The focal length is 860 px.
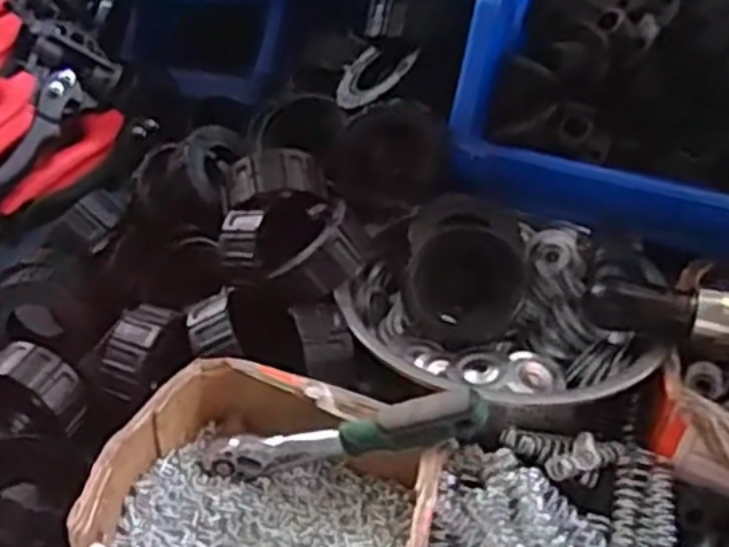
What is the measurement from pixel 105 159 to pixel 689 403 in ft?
1.562

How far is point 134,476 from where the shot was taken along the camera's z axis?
42.8 cm

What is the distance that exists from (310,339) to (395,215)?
0.406ft

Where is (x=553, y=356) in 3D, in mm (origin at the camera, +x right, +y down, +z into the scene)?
(104, 49, 516)

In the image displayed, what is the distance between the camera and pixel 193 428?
0.466 metres

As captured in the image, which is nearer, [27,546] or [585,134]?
[27,546]

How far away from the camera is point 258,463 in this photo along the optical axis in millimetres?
453

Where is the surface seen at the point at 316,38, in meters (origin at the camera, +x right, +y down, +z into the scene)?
(-0.043, -0.187, 0.711)

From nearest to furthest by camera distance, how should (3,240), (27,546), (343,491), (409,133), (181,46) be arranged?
1. (27,546)
2. (343,491)
3. (409,133)
4. (3,240)
5. (181,46)

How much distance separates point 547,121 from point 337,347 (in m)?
0.191

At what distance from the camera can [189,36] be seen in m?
0.814

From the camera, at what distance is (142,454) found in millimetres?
429

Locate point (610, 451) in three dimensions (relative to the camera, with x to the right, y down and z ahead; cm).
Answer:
(12.7, 9.6, 48.2)

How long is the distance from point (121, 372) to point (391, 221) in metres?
0.199

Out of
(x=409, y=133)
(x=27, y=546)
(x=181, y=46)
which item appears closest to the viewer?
(x=27, y=546)

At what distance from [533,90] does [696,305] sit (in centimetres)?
16.2

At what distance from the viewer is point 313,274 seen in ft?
1.635

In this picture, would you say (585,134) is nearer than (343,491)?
No

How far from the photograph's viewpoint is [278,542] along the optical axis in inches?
16.90

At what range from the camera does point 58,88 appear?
663 millimetres

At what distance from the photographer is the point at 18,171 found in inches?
25.10

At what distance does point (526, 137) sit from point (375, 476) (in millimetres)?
224
